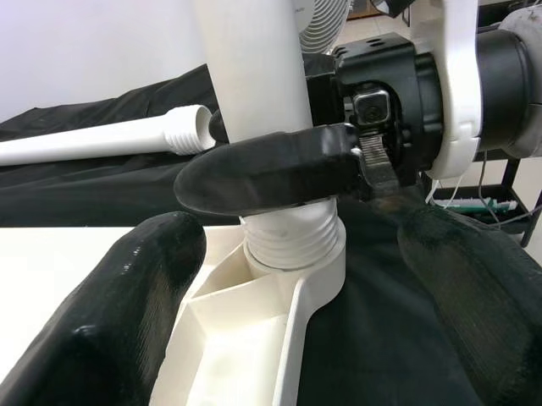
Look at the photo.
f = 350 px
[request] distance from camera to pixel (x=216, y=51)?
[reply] approx. 12 cm
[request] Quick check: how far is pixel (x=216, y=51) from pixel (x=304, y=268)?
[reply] approx. 11 cm
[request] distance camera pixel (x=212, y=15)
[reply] approx. 12 cm
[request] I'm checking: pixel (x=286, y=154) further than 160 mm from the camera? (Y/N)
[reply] N
